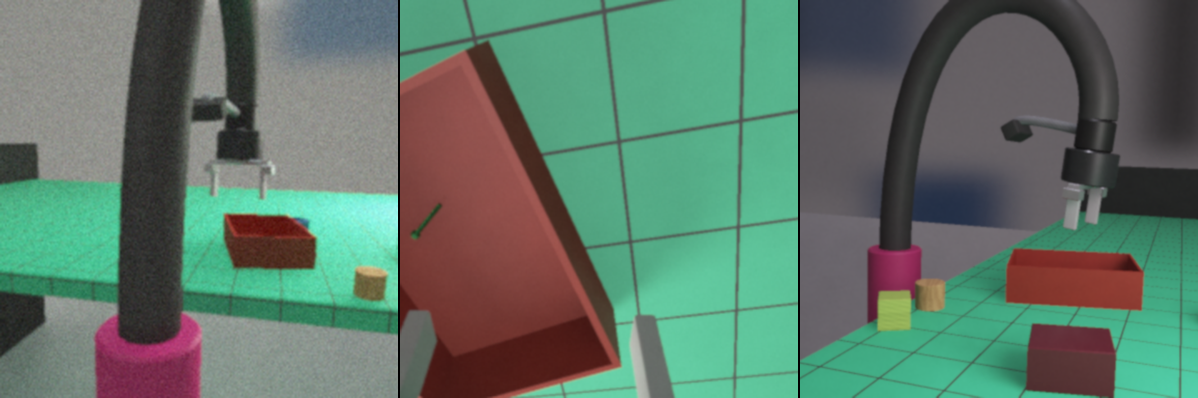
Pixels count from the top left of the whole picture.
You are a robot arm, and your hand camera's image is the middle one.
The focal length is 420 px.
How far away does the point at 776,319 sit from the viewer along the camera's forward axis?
26.7cm

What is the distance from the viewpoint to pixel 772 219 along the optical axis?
23.8cm

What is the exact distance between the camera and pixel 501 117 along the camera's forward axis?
16.1 cm

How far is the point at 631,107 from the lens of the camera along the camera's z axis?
8.17 inches

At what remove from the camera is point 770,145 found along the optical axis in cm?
22.0

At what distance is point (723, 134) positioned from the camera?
0.22 meters

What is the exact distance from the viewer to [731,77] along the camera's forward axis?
0.20m

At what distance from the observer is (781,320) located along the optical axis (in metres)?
0.27
